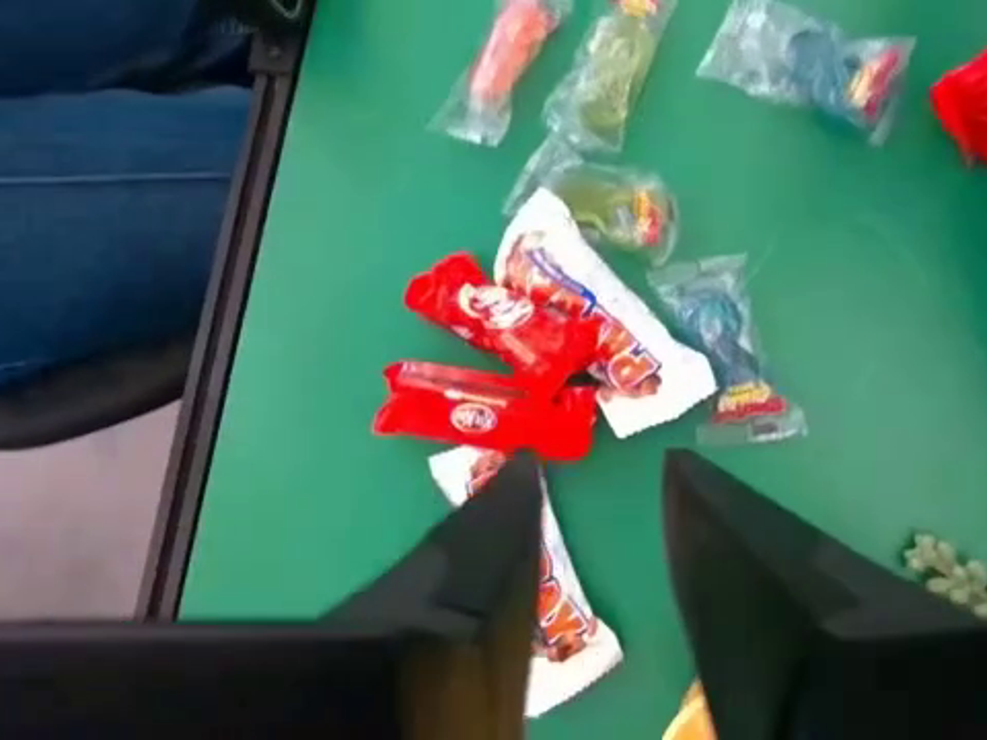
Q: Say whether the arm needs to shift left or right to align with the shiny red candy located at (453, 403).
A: left
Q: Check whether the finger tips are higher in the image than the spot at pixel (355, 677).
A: yes
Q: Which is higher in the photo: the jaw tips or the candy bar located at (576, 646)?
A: the jaw tips
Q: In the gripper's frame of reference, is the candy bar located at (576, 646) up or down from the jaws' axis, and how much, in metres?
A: 0.125 down
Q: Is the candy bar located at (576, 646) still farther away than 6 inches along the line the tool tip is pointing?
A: no
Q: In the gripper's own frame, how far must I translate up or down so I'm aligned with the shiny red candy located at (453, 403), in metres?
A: 0.048 down
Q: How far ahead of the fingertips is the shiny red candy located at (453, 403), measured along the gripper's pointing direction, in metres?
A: 0.140
